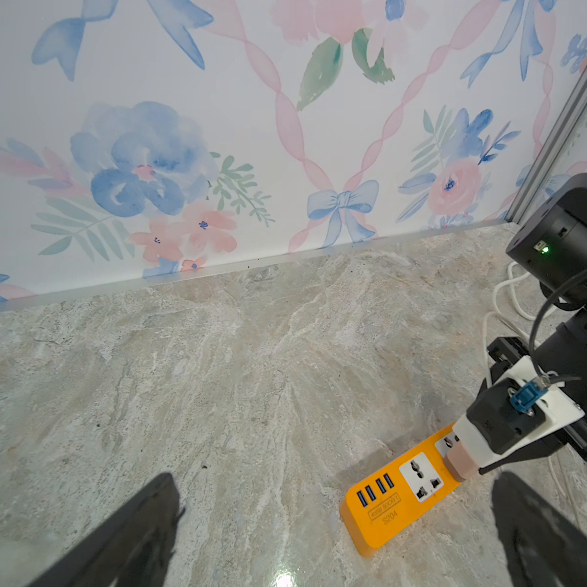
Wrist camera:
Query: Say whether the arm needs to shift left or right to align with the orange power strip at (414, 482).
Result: From what I can see, right.
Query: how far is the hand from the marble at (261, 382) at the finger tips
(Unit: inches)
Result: It's 12.6 in.
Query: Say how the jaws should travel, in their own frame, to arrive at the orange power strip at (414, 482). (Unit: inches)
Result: It's 2.9 in right, 8.0 in down and 5.8 in forward.
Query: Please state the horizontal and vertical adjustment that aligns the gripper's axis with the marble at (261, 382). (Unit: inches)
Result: The sideways and vertical offset from the gripper's axis to the marble at (261, 382) is 3.6 in left and 6.9 in down.
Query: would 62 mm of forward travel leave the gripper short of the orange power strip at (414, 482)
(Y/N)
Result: Y
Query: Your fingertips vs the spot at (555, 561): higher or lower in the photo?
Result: The fingertips are higher in the photo.
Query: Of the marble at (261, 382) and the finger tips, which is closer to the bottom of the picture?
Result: The finger tips are closer to the bottom edge than the marble at (261, 382).
